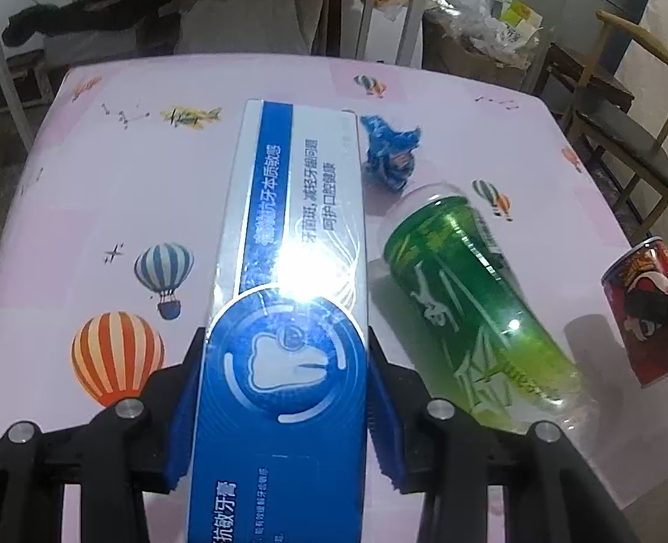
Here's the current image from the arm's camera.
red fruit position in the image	Not found.
green plastic bottle (x, y)	x=466, y=307
pink table (x, y)	x=84, y=204
